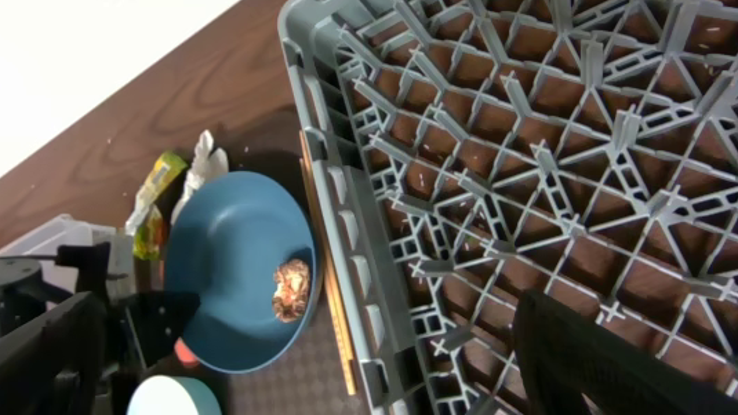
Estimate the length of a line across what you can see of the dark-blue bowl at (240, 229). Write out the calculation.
Physical size ≈ 19.8 cm
Opposite edges: (210, 183), (274, 359)
Size in pixels = √((274 − 210)² + (359 − 183)²) = 187 px
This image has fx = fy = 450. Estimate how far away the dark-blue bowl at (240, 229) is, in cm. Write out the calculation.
Depth = focal length × physical size ÷ size in pixels = 450 × 19.8 ÷ 187 = 47.6 cm
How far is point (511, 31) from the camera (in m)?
0.390
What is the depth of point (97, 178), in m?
0.706
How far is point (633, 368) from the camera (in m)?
0.063
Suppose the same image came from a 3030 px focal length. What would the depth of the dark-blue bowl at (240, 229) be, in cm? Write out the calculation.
Depth = focal length × physical size ÷ size in pixels = 3030 × 19.8 ÷ 187 = 320.8 cm
